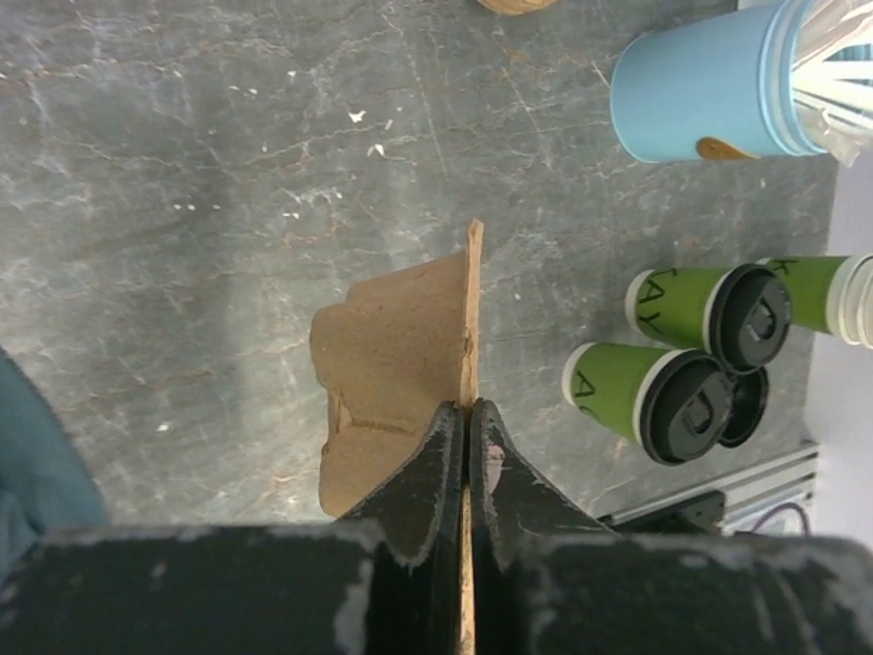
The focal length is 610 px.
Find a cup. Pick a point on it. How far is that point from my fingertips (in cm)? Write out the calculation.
Where the fingertips would meet: pixel (467, 414), depth ≈ 14.9 cm
Cup: pixel (657, 393), depth ≈ 43.4 cm
Forward = object depth − fingertip depth = 43.4 − 14.9 = 28.5 cm
Right of the fingertips ≈ 13.2 cm
Down from the fingertips ≈ 2.1 cm
Straight-line distance = √(forward² + right² + down²) = √(28.5² + 13.2² + 2.1²) = 31.5 cm
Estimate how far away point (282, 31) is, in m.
0.36
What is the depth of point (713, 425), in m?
0.46
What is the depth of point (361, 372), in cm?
18.8
